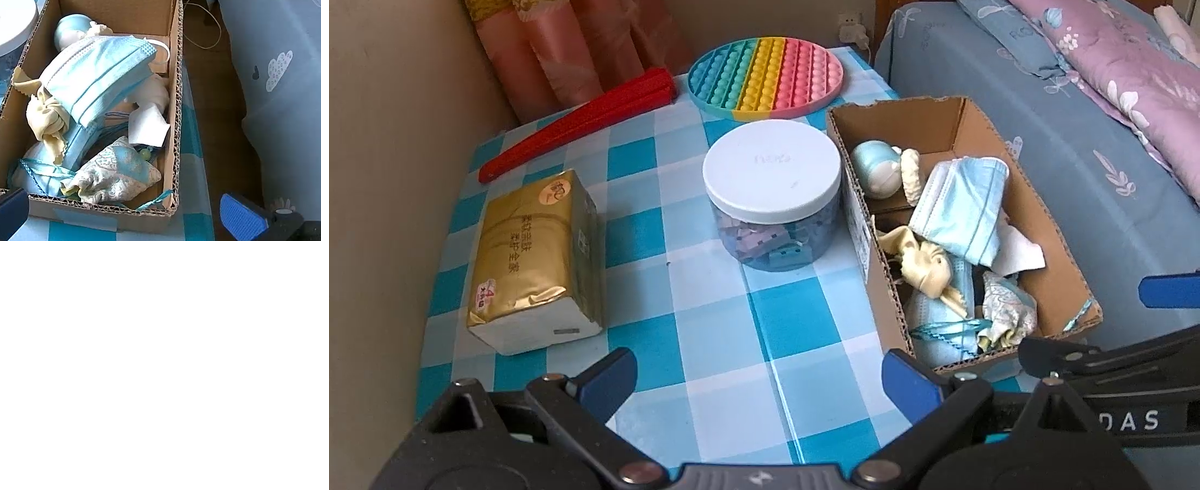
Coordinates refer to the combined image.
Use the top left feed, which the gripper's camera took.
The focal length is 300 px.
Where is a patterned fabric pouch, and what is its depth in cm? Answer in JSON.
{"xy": [112, 177], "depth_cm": 21.1}
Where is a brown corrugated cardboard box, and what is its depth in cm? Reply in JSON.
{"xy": [178, 96], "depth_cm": 22.0}
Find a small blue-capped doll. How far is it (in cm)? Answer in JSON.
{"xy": [70, 28], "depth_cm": 28.5}
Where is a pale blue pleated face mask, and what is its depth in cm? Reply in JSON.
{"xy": [96, 72], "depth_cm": 21.8}
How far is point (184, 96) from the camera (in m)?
0.313
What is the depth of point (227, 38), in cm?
106.9
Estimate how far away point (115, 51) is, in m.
0.229
